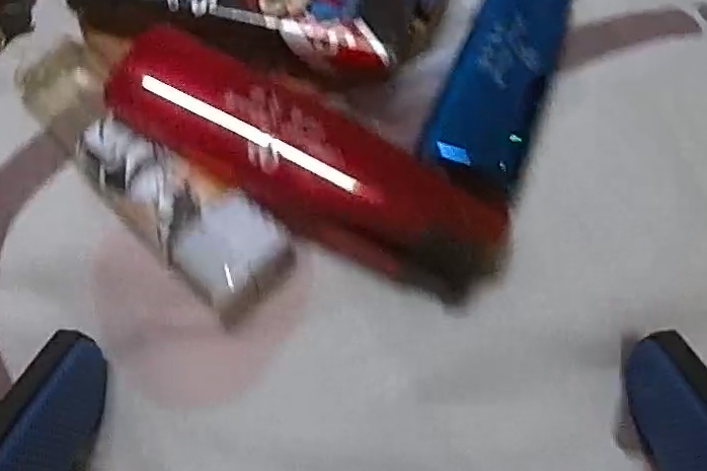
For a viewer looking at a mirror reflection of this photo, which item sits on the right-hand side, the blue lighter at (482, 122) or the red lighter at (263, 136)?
the red lighter
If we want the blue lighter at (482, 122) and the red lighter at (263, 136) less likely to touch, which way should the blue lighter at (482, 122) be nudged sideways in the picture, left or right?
right
